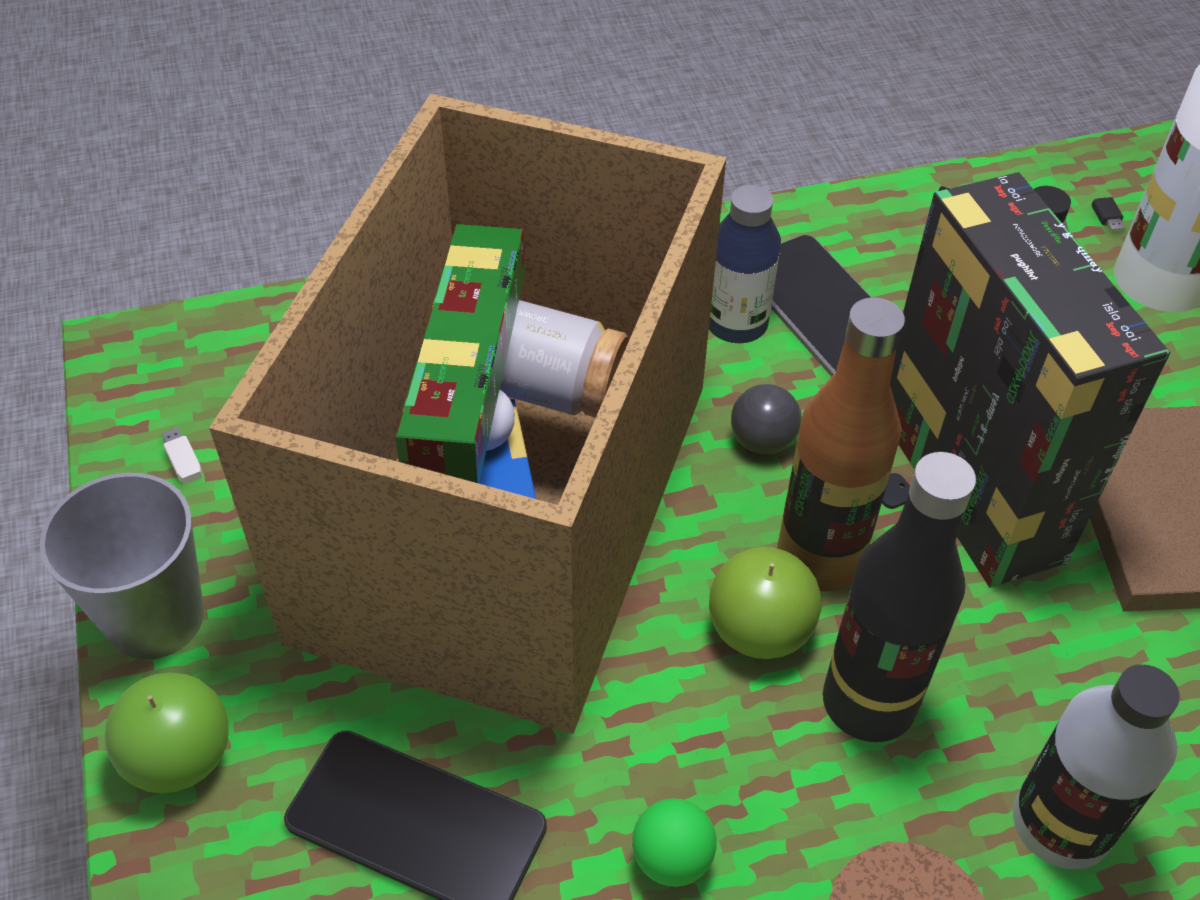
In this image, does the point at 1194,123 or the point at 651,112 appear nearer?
the point at 1194,123

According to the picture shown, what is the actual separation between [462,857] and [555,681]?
11.3 cm

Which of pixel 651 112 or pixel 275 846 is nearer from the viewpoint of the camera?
pixel 275 846

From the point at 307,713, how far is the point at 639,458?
26.3 centimetres

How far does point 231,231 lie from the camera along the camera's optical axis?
2.104 meters

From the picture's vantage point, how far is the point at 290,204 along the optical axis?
2.144 meters

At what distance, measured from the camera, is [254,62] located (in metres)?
2.374

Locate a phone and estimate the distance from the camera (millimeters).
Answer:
[415,822], 803 millimeters

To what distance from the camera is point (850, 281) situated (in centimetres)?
109.1

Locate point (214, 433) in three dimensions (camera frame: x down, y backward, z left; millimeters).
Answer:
(-9, -718, 202)

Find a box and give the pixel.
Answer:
(1018, 372)

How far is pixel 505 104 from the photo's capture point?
7.571 feet

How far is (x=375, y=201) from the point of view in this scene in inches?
32.60

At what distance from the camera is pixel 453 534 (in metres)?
0.718

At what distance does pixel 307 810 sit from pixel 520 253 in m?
0.367

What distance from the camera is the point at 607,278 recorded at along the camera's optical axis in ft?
3.137

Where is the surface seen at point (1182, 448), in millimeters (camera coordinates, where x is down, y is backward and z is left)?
(-1, -970, -412)

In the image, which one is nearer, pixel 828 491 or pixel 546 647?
pixel 546 647

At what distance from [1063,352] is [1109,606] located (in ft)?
0.752
